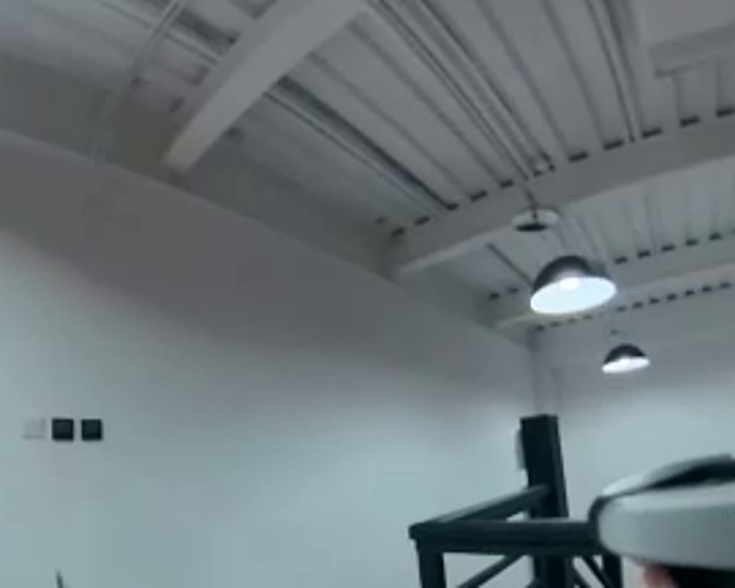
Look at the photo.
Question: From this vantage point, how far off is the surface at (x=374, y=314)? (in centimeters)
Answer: Close to 315.5 cm.

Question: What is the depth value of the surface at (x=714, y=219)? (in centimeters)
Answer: Looks like 313.1 cm.

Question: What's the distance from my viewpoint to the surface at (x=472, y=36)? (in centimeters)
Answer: Around 186.5 cm.

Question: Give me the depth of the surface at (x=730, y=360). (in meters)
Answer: That's 4.236 m.

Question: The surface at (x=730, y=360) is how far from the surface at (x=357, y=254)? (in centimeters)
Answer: About 505.1 cm.

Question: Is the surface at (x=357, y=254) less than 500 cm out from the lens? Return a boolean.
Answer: True

